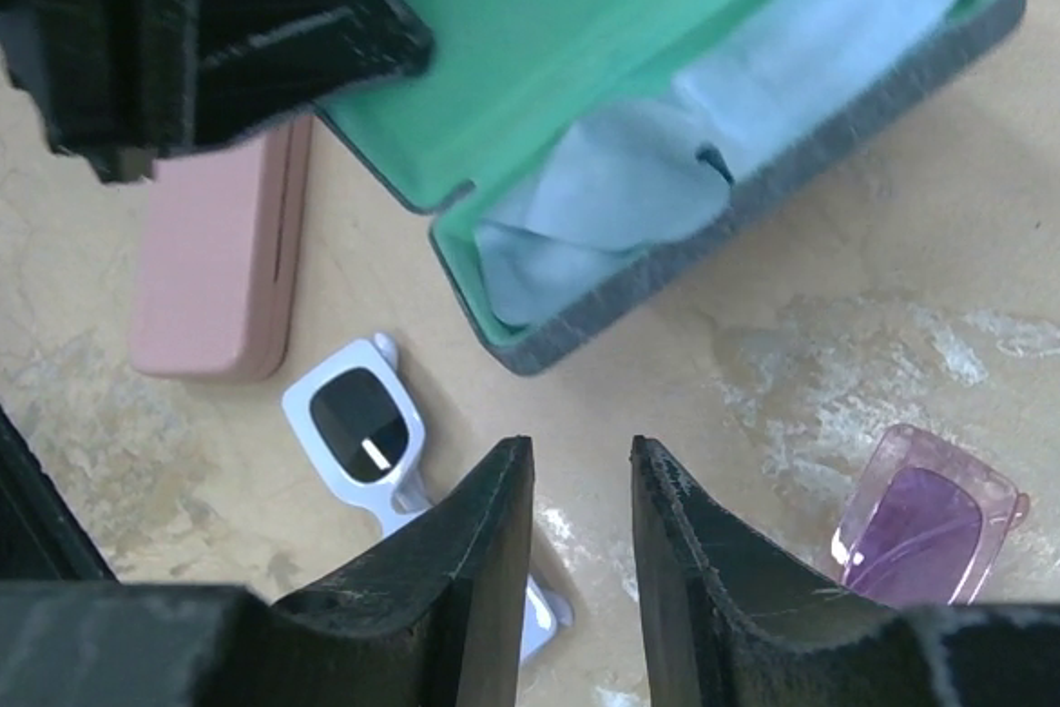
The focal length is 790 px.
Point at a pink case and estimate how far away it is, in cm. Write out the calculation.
Position in the image: (225, 194)
Edge pixels: (144, 237), (297, 254)
Size in the image = √((297 - 144)² + (254 - 237)²) = 154 px
True size ≈ 7.2 cm
Depth = focal length × true size / size in the image = 790 × 7.2 / 154 = 36.9 cm
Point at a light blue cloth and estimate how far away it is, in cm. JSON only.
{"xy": [624, 193], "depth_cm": 20.3}
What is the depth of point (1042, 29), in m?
0.269
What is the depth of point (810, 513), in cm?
27.0
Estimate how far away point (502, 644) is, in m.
0.103
